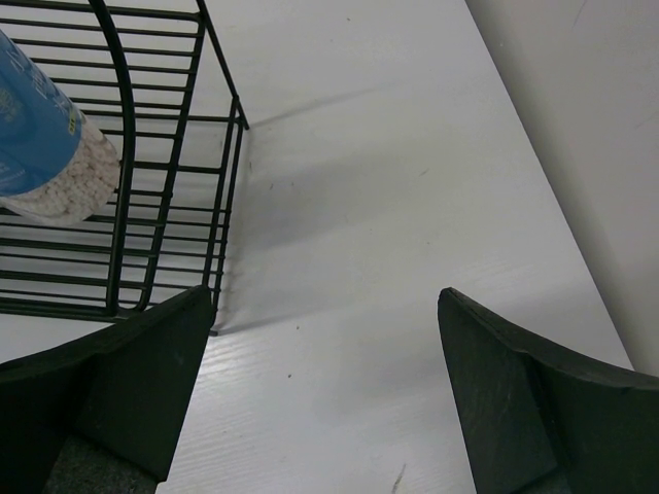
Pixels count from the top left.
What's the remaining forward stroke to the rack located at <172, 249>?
0.143 metres
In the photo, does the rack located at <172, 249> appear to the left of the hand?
yes
